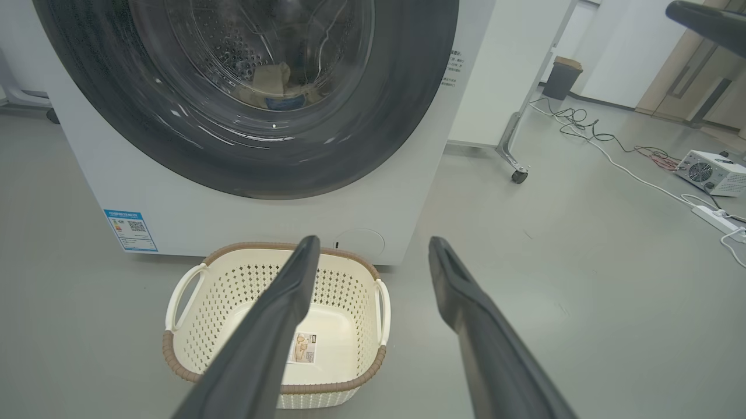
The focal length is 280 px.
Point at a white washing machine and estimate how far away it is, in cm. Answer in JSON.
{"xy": [257, 112], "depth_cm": 44.0}
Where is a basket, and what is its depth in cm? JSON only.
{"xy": [348, 319], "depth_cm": 54.8}
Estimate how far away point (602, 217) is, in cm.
107.1
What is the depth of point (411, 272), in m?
0.69
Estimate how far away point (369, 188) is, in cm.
50.8
